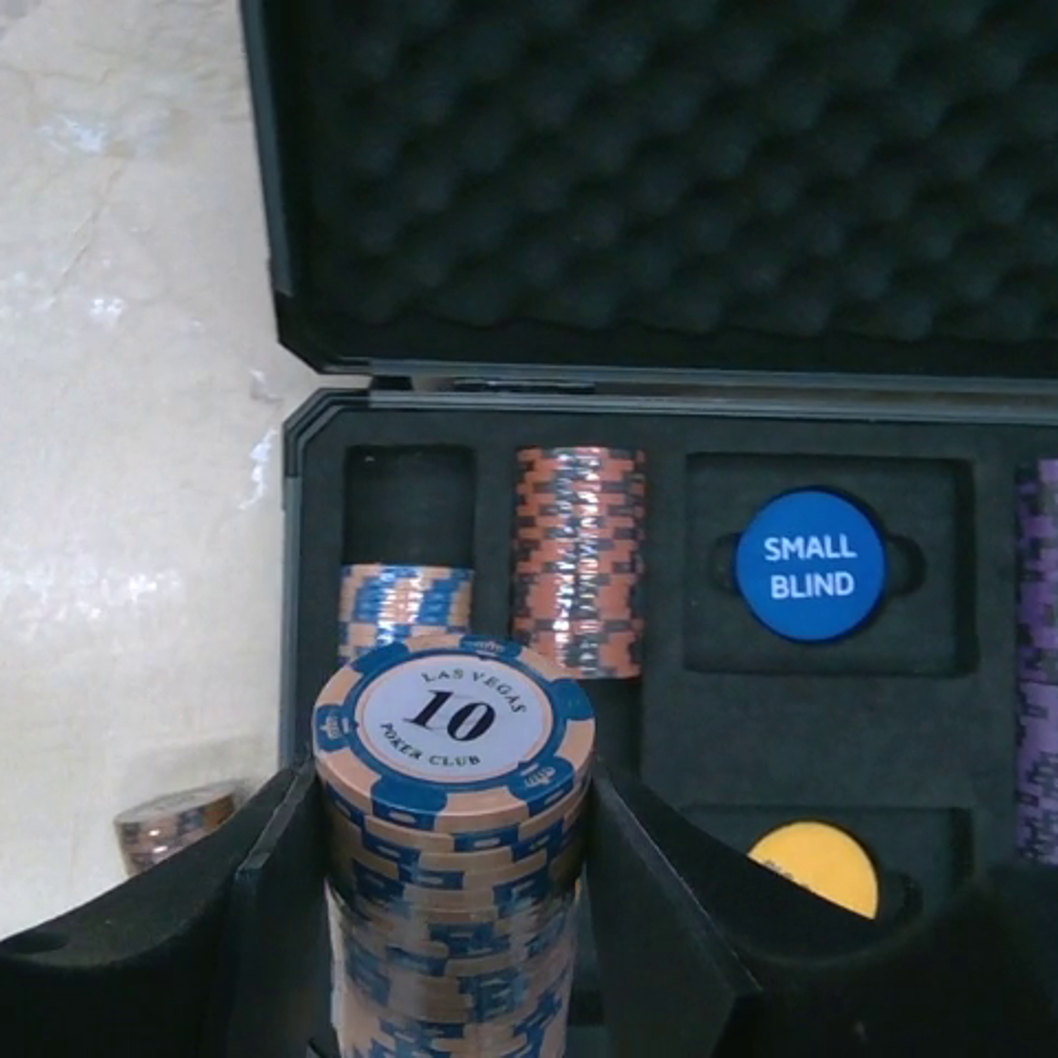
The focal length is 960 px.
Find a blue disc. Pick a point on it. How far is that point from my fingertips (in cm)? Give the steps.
Where the fingertips would meet: at (458, 777), depth ≈ 14.6 cm
Blue disc: at (810, 549), depth ≈ 30.9 cm
Forward = object depth - fingertip depth = 30.9 - 14.6 = 16.3 cm
Right of the fingertips ≈ 11.1 cm
Down from the fingertips ≈ -3.3 cm
Distance = √(forward² + right² + down²) = √(16.3² + 11.1² + (-3.3)²) = 20.0 cm
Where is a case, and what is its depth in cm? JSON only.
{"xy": [873, 252], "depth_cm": 28.0}
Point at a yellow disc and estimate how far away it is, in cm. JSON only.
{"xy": [810, 849], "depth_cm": 30.5}
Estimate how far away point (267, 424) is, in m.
0.340
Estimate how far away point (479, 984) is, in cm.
13.1
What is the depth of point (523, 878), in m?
0.121
